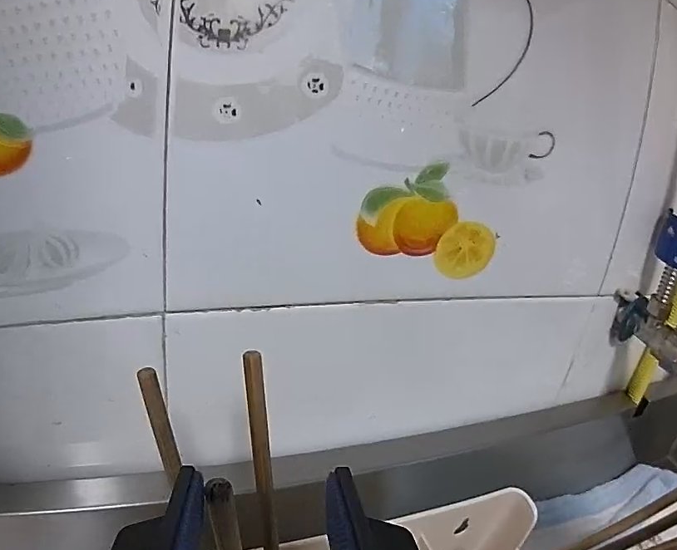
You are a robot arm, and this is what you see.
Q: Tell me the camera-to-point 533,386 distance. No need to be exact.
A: 40 centimeters
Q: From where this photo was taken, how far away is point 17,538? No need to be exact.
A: 23 centimeters
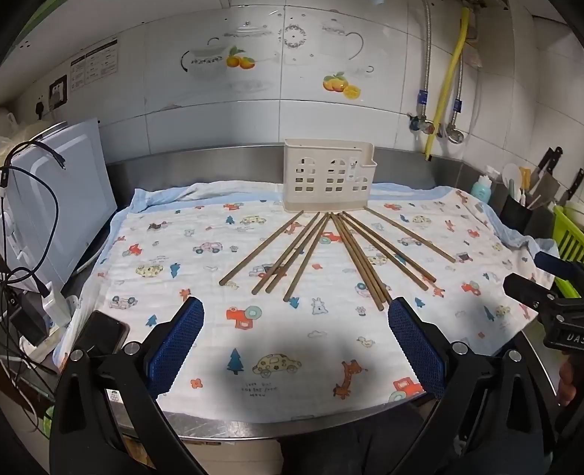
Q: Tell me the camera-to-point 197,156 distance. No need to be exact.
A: 48 centimeters
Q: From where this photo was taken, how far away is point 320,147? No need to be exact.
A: 39 centimeters
